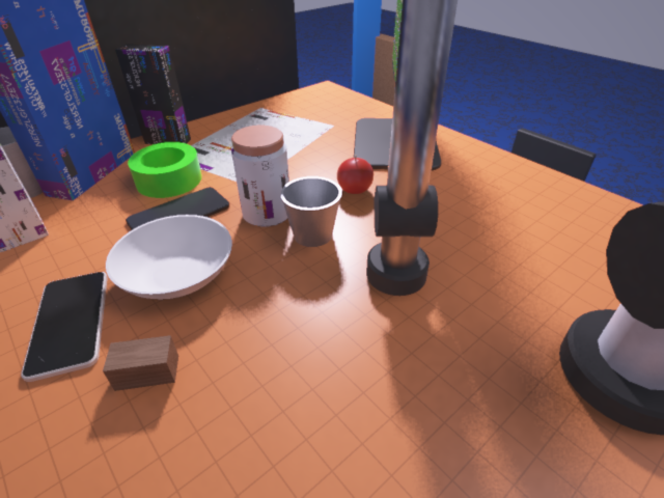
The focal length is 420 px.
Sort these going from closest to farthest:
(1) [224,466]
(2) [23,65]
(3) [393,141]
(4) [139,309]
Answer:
(1) [224,466] < (3) [393,141] < (4) [139,309] < (2) [23,65]

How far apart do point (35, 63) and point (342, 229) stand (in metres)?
0.516

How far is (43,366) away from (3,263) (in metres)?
0.238

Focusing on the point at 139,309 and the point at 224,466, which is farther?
the point at 139,309

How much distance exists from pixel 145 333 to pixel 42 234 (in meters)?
0.290

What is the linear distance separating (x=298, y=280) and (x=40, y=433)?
0.320 m

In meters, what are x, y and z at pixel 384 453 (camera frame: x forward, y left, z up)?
(0.398, -0.049, -0.193)

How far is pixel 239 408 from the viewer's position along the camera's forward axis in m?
0.434

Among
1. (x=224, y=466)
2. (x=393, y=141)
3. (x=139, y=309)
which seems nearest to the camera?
(x=224, y=466)

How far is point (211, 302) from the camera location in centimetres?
54.6

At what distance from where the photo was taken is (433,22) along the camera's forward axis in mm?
362

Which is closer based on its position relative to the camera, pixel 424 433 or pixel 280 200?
pixel 424 433

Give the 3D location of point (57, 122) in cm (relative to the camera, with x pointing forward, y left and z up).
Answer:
(67.4, 43.8, 20.1)

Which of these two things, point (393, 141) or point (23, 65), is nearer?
point (393, 141)

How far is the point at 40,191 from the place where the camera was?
74.7 centimetres

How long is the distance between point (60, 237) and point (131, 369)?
338 millimetres

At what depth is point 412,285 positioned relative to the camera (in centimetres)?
54.0

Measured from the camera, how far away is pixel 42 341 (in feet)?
1.606

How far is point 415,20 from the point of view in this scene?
365mm

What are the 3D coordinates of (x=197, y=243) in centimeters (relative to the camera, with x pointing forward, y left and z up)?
(62.0, 19.7, 0.8)

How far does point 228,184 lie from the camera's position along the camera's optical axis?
2.521 feet

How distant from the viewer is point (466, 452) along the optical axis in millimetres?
398

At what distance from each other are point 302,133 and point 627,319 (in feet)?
2.320
